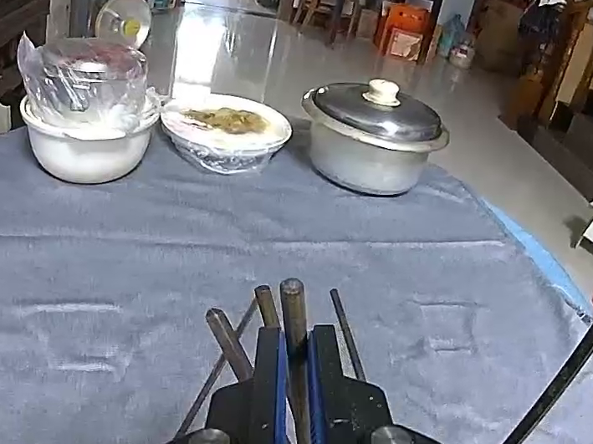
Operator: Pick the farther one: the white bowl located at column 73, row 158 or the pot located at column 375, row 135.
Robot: the pot
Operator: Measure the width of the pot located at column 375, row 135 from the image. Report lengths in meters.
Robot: 0.201 m
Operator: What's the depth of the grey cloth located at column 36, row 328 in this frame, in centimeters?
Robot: 40.2 cm
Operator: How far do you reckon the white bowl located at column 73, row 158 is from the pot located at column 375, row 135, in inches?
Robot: 15.2 in
